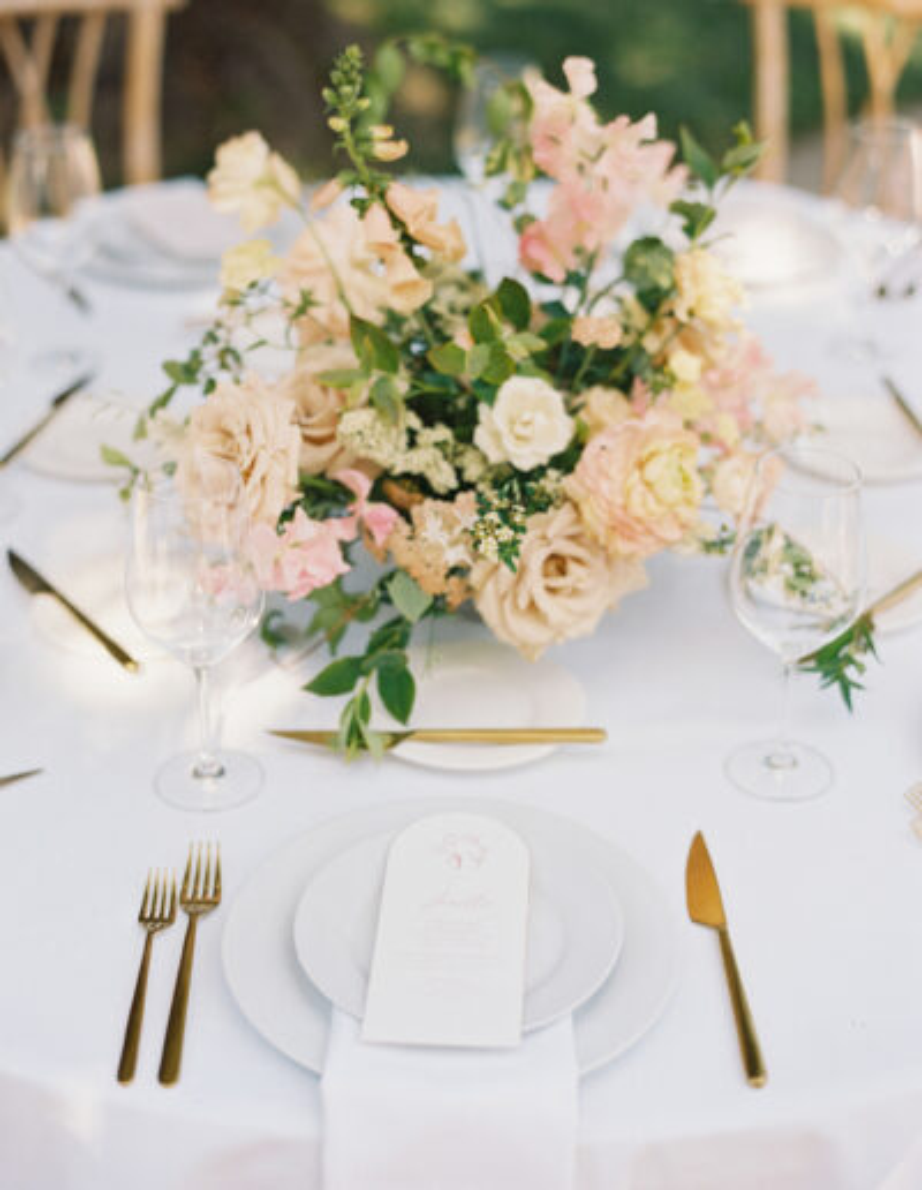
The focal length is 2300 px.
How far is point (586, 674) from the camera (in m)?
1.647
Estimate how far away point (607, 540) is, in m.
1.540
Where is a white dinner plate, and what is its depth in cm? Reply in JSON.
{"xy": [310, 1011], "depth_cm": 131.4}
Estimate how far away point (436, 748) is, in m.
1.551
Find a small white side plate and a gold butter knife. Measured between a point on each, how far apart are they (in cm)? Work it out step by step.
Small white side plate: pixel (552, 928), depth ≈ 136.4 cm
Gold butter knife: pixel (464, 734), depth ≈ 155.3 cm
Gap in the image plane ≈ 11.6 cm
Depth gap = 155.3 − 136.4 = 18.9 cm
Total distance = √(gap in the image plane² + depth gap²) = √(11.6² + 18.9²) = 22.2 cm
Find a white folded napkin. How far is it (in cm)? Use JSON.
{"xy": [448, 1115], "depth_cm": 126.3}
